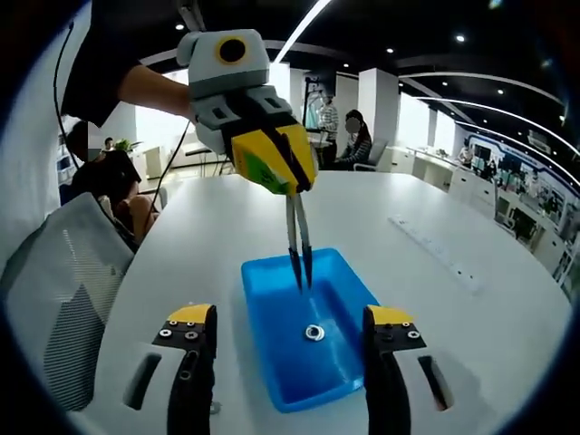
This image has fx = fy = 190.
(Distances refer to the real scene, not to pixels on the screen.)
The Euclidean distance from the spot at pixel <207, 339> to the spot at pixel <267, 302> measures 13.1 cm.
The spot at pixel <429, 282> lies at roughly 24.6 cm from the camera.
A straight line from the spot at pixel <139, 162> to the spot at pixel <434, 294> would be 402.5 cm long.
